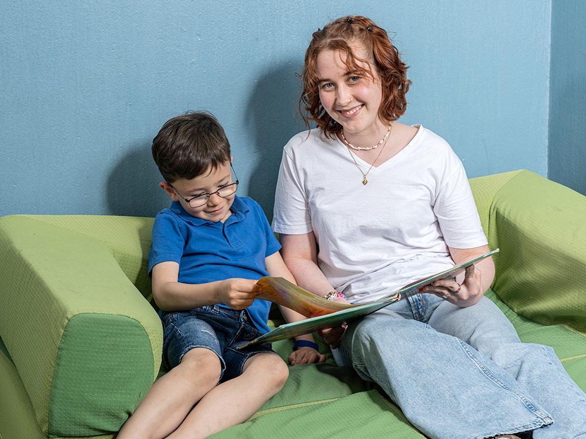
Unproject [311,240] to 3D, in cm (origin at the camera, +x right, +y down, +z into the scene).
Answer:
(4, 5, 191)

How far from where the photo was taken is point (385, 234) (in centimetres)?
181

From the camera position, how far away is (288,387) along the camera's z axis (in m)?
1.62

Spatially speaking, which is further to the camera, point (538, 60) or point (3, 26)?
point (538, 60)

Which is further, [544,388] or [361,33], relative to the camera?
[361,33]

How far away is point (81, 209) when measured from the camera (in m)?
1.99

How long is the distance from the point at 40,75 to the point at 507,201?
1.16 meters

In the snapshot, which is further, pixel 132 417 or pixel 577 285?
pixel 577 285

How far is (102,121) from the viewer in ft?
6.42

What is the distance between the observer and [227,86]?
6.68 ft

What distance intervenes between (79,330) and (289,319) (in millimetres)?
558

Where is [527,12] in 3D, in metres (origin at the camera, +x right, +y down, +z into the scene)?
(0.66, -0.58, 2.25)

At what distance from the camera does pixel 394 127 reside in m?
1.89

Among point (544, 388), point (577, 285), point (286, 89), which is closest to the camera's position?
point (544, 388)

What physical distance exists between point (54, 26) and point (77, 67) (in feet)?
0.33

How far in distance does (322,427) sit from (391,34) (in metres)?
1.14

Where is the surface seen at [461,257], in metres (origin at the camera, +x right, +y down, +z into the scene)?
(0.38, 0.09, 1.80)

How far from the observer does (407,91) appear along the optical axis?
6.80ft

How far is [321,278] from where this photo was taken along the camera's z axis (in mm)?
1808

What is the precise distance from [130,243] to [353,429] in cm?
72

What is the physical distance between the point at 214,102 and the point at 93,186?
36 cm

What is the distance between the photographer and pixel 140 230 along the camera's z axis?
1904mm

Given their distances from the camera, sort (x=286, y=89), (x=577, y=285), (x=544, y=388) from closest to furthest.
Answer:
1. (x=544, y=388)
2. (x=577, y=285)
3. (x=286, y=89)
